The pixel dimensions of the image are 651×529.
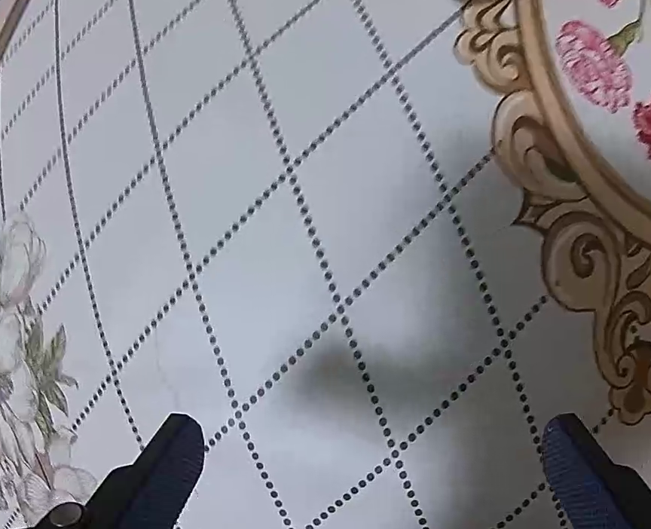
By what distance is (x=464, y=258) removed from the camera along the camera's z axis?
0.584ft

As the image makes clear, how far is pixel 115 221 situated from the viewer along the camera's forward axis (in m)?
0.208

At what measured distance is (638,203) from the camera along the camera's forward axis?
166 millimetres

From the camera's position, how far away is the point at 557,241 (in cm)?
17.2

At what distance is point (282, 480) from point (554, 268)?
14.5 cm

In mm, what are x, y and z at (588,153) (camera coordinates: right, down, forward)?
(112, -50, 172)

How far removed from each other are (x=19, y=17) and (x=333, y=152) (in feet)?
0.885

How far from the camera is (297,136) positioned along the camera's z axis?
195mm

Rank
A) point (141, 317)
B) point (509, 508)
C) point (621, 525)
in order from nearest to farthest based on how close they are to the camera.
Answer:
point (621, 525) → point (509, 508) → point (141, 317)

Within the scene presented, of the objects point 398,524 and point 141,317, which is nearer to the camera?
point 398,524

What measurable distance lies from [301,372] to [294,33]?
6.09 inches

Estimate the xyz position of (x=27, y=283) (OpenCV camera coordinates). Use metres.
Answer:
(-0.165, 0.008, 0.216)

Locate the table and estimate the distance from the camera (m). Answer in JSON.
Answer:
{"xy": [255, 227], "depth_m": 0.194}

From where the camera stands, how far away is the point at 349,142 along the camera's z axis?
191 mm

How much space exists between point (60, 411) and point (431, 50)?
0.830ft

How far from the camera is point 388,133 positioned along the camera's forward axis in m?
0.188

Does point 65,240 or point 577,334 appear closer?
point 577,334

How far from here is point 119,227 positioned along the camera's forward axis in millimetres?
207
